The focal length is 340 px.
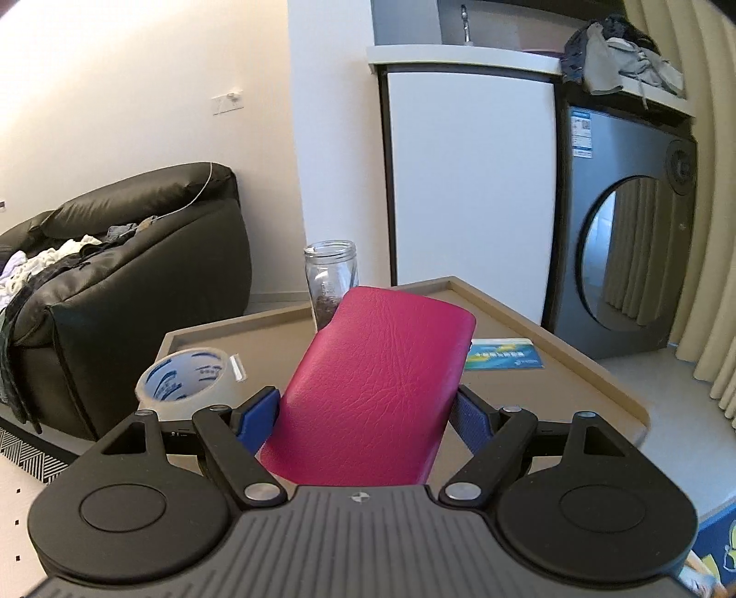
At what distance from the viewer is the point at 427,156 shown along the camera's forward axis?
816mm

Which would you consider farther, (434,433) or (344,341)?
(344,341)

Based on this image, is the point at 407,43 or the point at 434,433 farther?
the point at 407,43

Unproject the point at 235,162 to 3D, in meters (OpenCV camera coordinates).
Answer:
(-0.588, -0.665, 1.399)

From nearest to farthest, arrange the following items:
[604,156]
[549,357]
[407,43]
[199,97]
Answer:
[549,357] → [604,156] → [407,43] → [199,97]

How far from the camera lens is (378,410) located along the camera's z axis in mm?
125

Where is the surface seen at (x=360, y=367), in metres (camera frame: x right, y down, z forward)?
(-0.002, 0.024, 0.137)

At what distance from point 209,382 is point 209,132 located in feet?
4.893

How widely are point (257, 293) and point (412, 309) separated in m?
1.600

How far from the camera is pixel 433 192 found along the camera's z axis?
0.855 m

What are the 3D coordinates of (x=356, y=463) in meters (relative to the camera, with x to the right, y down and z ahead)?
(-0.003, 0.055, 0.112)

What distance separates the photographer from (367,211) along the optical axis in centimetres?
99.6

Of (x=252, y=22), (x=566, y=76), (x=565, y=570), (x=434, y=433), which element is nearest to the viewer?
(x=565, y=570)

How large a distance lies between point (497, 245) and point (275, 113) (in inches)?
43.14

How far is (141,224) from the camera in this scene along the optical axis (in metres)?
1.012

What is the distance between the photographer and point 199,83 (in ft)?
4.063

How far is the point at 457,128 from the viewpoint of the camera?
77.3 centimetres

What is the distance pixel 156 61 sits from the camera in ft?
3.840

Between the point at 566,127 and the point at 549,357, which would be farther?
the point at 566,127

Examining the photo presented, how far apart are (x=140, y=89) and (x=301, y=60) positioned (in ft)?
3.749

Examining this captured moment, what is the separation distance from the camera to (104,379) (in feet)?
1.916

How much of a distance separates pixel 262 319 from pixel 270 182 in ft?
3.858

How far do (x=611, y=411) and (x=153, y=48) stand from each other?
2.133m
